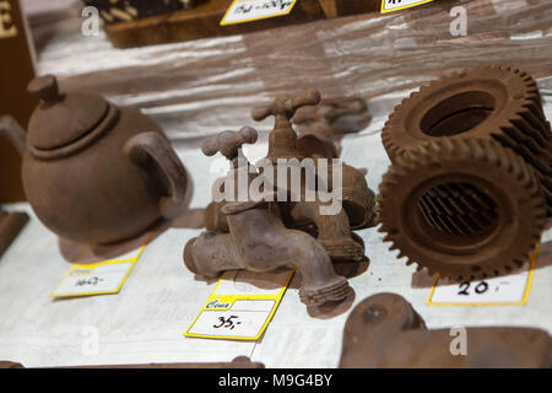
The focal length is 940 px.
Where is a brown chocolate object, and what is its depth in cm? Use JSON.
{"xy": [261, 238], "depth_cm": 54.1}
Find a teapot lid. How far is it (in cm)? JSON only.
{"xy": [61, 114], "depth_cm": 62.4}
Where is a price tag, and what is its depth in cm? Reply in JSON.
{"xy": [486, 290], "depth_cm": 50.6}
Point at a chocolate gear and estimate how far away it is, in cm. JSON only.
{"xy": [486, 184], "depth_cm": 47.8}
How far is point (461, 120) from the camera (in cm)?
54.7
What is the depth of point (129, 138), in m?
0.637
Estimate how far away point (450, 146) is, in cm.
47.2
